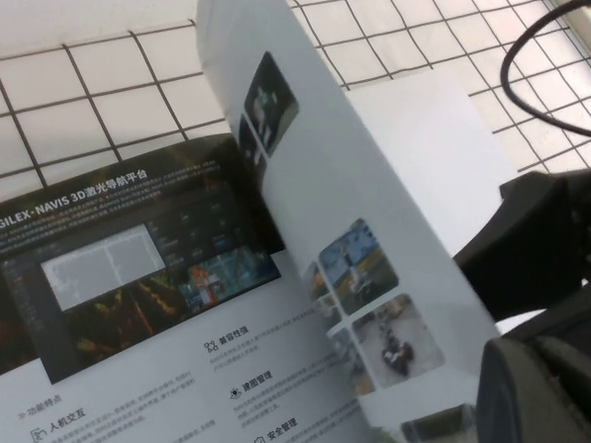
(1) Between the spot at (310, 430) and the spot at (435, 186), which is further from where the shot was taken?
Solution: the spot at (435, 186)
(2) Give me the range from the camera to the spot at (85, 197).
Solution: 39.4 cm
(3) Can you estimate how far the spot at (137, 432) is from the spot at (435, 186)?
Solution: 29.5 cm
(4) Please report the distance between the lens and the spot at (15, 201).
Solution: 37.9 cm
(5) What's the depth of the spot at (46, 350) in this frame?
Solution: 34.5 cm
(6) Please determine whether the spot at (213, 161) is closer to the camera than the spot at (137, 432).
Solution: no
